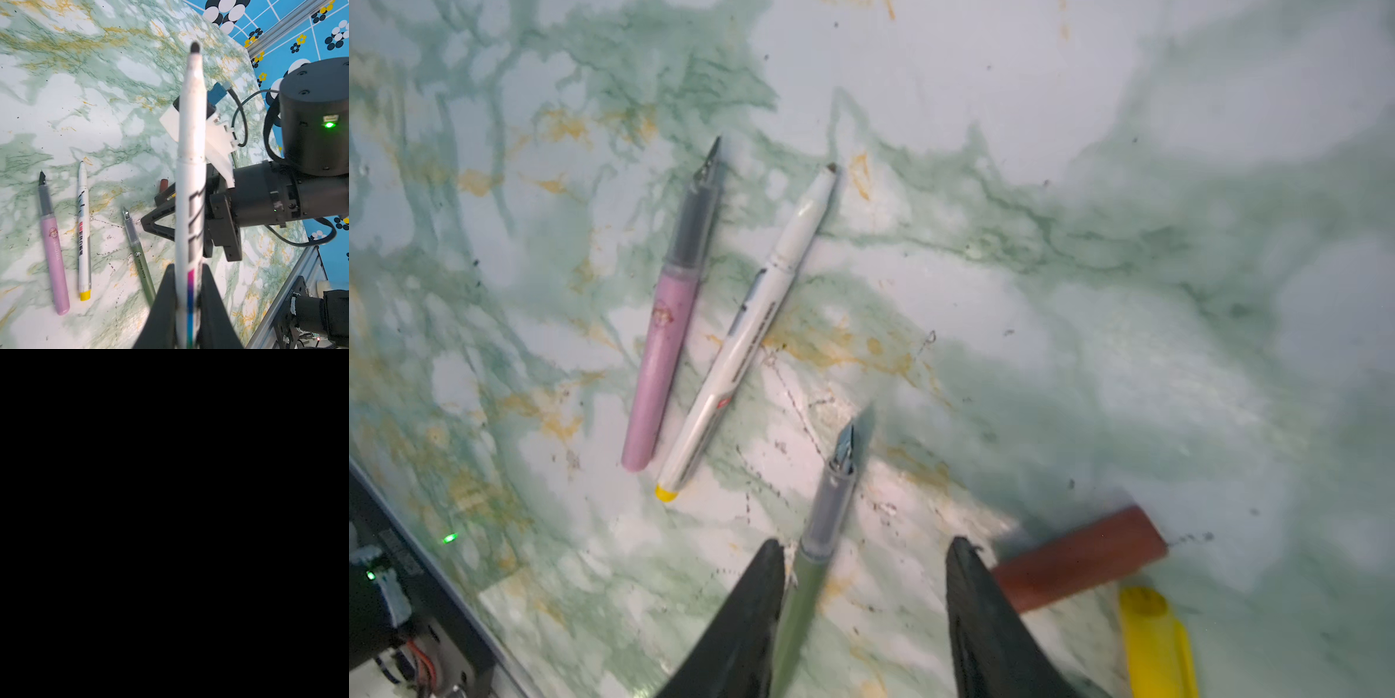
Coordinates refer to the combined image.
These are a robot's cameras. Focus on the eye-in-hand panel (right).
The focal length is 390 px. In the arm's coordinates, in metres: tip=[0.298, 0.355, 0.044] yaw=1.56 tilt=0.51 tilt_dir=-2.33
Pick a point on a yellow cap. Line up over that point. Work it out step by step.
Yellow cap: pixel (1155, 640)
Going straight down, the gripper lands at: (894, 497)
Gap right in the image ≈ 0.065 m
Gap up in the image ≈ -0.014 m
Image right, in the arm's axes = (cos(yaw), sin(yaw)) = (cos(1.56), sin(1.56)) = (0.011, 1.000)
Image up, in the arm's axes = (-sin(yaw), cos(yaw)) = (-1.000, 0.011)
Move = gap right × image right + gap up × image up = 0.065 × (0.011, 1.000) + (-0.014) × (-1.000, 0.011) = (0.015, 0.065) m
Goal = tip + move = (0.298, 0.355) + (0.015, 0.065) = (0.313, 0.420) m
Length of the move = √(0.015² + 0.065²) = 0.067 m
Lined up before moving (within 0.02 m)? 0.067 ≥ 0.02, so no
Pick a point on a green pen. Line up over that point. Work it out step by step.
Green pen: pixel (828, 511)
Going straight down, the gripper lands at: (894, 497)
Gap right in the image ≈ -0.021 m
Gap up in the image ≈ -0.006 m
Image right, in the arm's axes = (cos(yaw), sin(yaw)) = (cos(1.56), sin(1.56)) = (0.011, 1.000)
Image up, in the arm's axes = (-sin(yaw), cos(yaw)) = (-1.000, 0.011)
Move = gap right × image right + gap up × image up = -0.021 × (0.011, 1.000) + (-0.006) × (-1.000, 0.011) = (0.006, -0.021) m
Goal = tip + move = (0.298, 0.355) + (0.006, -0.021) = (0.304, 0.334) m
Length of the move = √(0.006² + (-0.021)²) = 0.022 m
Lined up before moving (within 0.02 m)? 0.022 ≥ 0.02, so no
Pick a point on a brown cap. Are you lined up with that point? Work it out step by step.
Brown cap: pixel (1078, 560)
Going straight down, the gripper lands at: (894, 497)
Gap right in the image ≈ 0.049 m
Gap up in the image ≈ -0.002 m
Image right, in the arm's axes = (cos(yaw), sin(yaw)) = (cos(1.56), sin(1.56)) = (0.011, 1.000)
Image up, in the arm's axes = (-sin(yaw), cos(yaw)) = (-1.000, 0.011)
Move = gap right × image right + gap up × image up = 0.049 × (0.011, 1.000) + (-0.002) × (-1.000, 0.011) = (0.003, 0.049) m
Goal = tip + move = (0.298, 0.355) + (0.003, 0.049) = (0.301, 0.404) m
Length of the move = √(0.003² + 0.049²) = 0.049 m
Lined up (within 0.02 m)? 0.049 ≥ 0.02, so no
